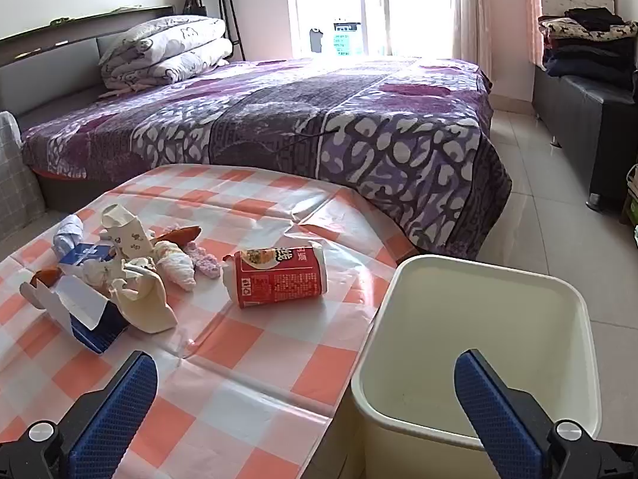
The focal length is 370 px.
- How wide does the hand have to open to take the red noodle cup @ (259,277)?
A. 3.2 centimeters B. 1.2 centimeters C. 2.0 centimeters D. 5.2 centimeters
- D
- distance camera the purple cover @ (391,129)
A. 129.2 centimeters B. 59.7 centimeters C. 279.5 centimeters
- B
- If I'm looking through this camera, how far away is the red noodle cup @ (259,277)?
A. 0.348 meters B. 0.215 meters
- A
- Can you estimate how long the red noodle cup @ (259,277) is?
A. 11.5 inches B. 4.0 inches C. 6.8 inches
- B
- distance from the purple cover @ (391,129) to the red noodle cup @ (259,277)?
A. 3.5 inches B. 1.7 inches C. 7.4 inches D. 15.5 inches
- D
